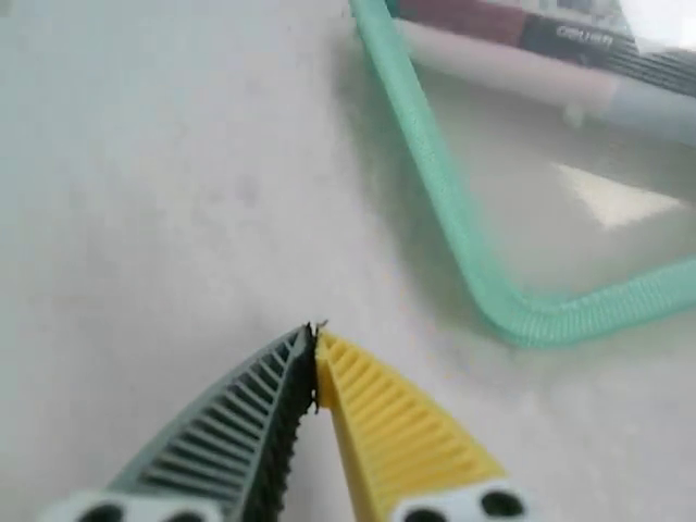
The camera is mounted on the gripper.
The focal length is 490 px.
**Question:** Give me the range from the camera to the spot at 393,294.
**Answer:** I'd say 16.1 cm.

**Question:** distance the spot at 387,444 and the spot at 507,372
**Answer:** Roughly 6.8 cm in a straight line.

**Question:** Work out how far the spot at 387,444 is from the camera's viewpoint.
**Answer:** Roughly 9.5 cm.

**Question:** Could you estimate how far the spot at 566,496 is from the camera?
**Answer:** The spot at 566,496 sits about 13.9 cm away.

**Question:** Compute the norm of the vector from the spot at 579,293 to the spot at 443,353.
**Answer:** About 4.5 cm apart.

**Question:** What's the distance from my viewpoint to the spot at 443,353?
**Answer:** That's 15.4 cm.

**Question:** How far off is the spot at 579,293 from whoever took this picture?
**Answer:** It's 14.9 cm away.

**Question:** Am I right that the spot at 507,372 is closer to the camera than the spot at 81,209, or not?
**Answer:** Yes.

